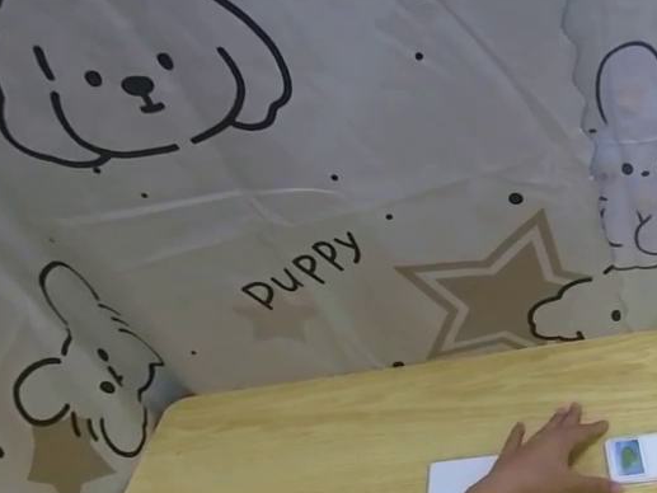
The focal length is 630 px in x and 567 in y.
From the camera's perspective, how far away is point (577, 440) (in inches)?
20.65

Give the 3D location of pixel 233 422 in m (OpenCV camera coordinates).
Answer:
(-0.109, 0.226, 0.760)

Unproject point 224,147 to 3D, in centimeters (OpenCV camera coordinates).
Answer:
(-8.2, -9.1, 60.1)

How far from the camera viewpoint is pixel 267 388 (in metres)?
0.797

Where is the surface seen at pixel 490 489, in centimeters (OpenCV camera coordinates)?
(12.2, 21.3, 46.4)

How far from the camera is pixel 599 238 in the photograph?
58.2 cm

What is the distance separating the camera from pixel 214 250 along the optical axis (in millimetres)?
680

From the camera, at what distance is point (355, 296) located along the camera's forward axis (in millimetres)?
684

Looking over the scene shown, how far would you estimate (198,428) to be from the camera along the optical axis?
77.0cm

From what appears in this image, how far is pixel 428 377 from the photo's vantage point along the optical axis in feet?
2.296

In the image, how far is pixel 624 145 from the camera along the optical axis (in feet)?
1.739

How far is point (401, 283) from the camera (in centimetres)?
65.8
